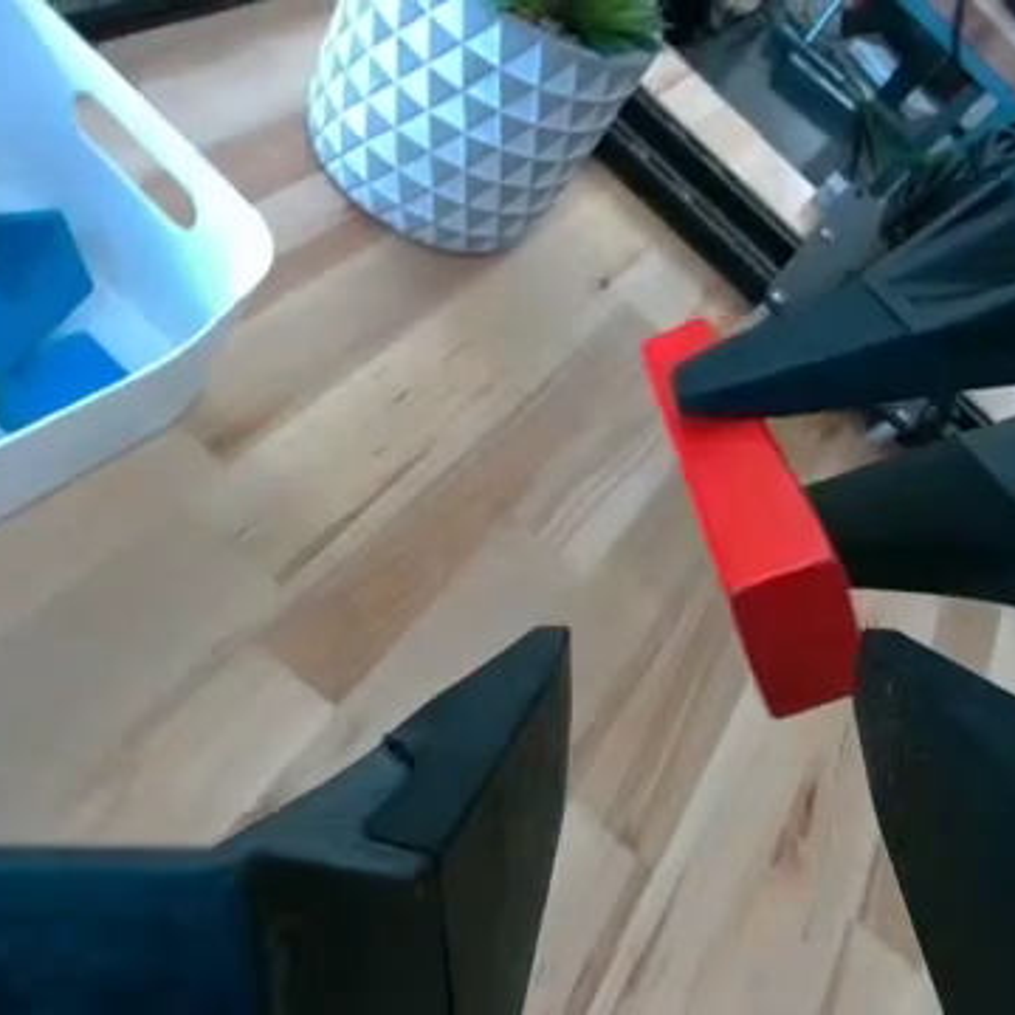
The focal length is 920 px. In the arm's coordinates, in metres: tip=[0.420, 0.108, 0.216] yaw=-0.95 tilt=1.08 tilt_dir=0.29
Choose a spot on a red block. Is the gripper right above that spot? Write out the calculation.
Red block: at (782, 573)
Where the gripper would land: (278, 980)
Gap right in the picture ≈ 0.004 m
Gap up in the picture ≈ 0.012 m
Picture right, in the arm's axes = (cos(yaw), sin(yaw)) = (cos(-0.95), sin(-0.95)) = (0.582, -0.813)
Picture up, in the arm's axes = (-sin(yaw), cos(yaw)) = (0.813, 0.582)
Move = gap right · picture right + gap up · picture up = 0.004 · (0.582, -0.813) + 0.012 · (0.813, 0.582) = (0.012, 0.004) m
Goal = tip + move = (0.420, 0.108) + (0.012, 0.004) = (0.432, 0.112) m
Distance to move = √(0.012² + 0.004²) = 0.013 m
Lined up (within 0.02 m)? 0.013 < 0.02, so yes
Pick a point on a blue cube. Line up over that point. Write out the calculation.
Blue cube: at (23, 241)
Where the gripper would land: (278, 980)
Gap right in the picture ≈ -0.144 m
Gap up in the picture ≈ 0.210 m
Picture right, in the arm's axes = (cos(yaw), sin(yaw)) = (cos(-0.95), sin(-0.95)) = (0.582, -0.813)
Picture up, in the arm's axes = (-sin(yaw), cos(yaw)) = (0.813, 0.582)
Move = gap right · picture right + gap up · picture up = -0.144 · (0.582, -0.813) + 0.210 · (0.813, 0.582) = (0.087, 0.239) m
Goal = tip + move = (0.420, 0.108) + (0.087, 0.239) = (0.507, 0.347) m
Distance to move = √(0.087² + 0.239²) = 0.254 m
Lined up before moving (within 0.02 m)? 0.254 ≥ 0.02, so no
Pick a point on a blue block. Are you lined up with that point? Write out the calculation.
Blue block: at (71, 367)
Where the gripper would land: (278, 980)
Gap right in the picture ≈ -0.114 m
Gap up in the picture ≈ 0.165 m
Picture right, in the arm's axes = (cos(yaw), sin(yaw)) = (cos(-0.95), sin(-0.95)) = (0.582, -0.813)
Picture up, in the arm's axes = (-sin(yaw), cos(yaw)) = (0.813, 0.582)
Move = gap right · picture right + gap up · picture up = -0.114 · (0.582, -0.813) + 0.165 · (0.813, 0.582) = (0.068, 0.189) m
Goal = tip + move = (0.420, 0.108) + (0.068, 0.189) = (0.488, 0.297) m
Distance to move = √(0.068² + 0.189²) = 0.201 m
Lined up (within 0.02 m)? 0.201 ≥ 0.02, so no
